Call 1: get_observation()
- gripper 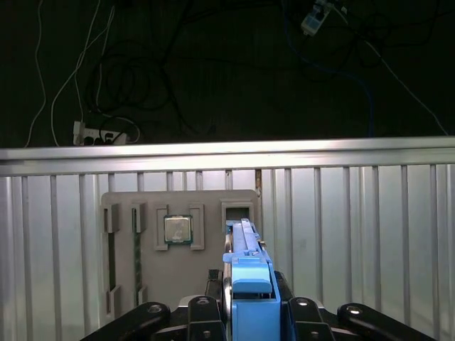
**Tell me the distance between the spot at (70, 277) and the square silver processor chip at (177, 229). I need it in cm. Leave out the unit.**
17.0

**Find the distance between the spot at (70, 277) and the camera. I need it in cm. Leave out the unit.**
38.3

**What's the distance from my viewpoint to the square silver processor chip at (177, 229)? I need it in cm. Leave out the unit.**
36.1

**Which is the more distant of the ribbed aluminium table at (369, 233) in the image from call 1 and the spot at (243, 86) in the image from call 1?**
spot at (243, 86) in the image from call 1

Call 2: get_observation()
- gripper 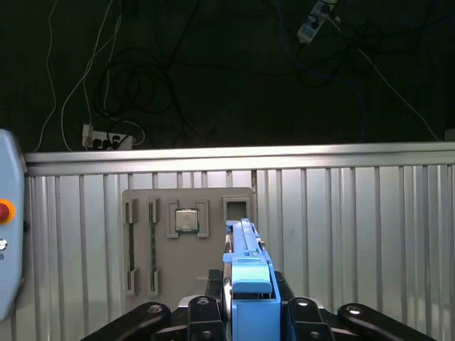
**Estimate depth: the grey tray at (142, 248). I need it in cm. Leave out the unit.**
44.3

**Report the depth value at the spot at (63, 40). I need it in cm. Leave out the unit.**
131.4

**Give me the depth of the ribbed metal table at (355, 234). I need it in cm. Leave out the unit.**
45.6

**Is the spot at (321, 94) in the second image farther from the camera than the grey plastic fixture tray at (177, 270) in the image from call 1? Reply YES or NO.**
YES

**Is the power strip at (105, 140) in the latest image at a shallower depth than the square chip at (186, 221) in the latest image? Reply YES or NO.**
NO

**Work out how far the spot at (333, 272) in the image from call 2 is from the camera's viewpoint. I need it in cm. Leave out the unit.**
45.6

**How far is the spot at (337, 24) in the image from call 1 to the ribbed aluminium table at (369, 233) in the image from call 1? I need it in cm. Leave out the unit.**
115.5

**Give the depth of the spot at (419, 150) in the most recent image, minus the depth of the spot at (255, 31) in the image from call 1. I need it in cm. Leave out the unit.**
-77.0

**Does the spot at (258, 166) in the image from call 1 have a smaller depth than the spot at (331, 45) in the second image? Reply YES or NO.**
YES

